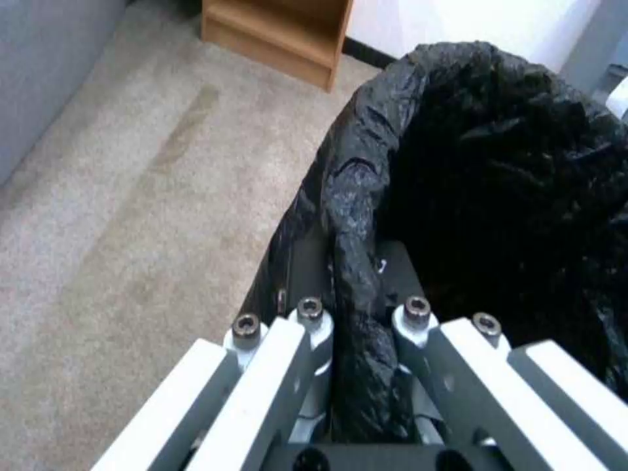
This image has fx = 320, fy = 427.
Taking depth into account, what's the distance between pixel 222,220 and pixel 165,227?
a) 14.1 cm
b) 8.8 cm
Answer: b)
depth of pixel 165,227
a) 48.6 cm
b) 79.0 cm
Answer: a)
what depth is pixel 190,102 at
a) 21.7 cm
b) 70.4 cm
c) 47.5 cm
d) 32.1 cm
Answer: b)
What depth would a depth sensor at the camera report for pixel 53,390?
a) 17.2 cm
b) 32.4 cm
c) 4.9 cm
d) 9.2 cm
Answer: b)
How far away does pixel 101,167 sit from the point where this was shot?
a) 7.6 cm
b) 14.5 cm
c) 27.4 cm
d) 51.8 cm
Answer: d)
